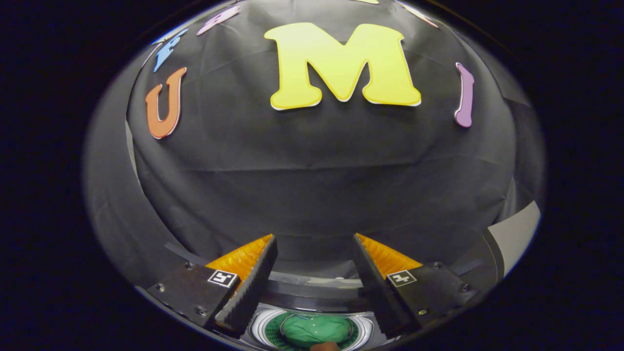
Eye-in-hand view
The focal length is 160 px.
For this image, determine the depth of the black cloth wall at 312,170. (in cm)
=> 42.0 cm
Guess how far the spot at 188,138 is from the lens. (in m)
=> 0.386 m
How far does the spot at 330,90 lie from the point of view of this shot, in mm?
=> 306 mm
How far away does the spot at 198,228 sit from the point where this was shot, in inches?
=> 25.9 in
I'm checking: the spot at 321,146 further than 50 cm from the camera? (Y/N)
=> N
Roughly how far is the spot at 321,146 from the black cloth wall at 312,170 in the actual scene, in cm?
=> 7.8 cm
